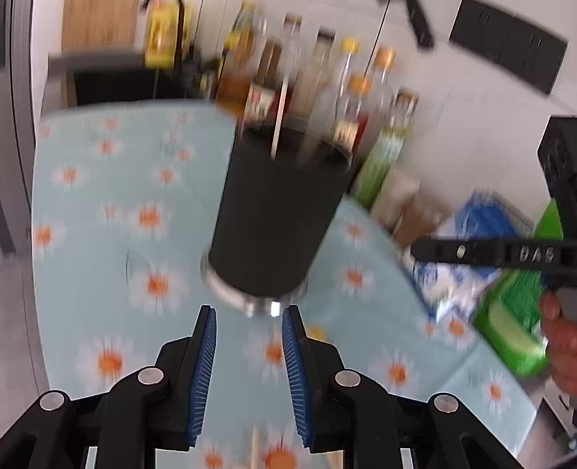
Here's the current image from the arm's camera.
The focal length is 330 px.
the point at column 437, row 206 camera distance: 18 in.
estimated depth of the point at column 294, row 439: 9 in.
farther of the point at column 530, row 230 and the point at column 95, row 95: The point at column 95, row 95.
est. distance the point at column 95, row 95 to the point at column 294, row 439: 43 in.
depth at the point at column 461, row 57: 15 in.
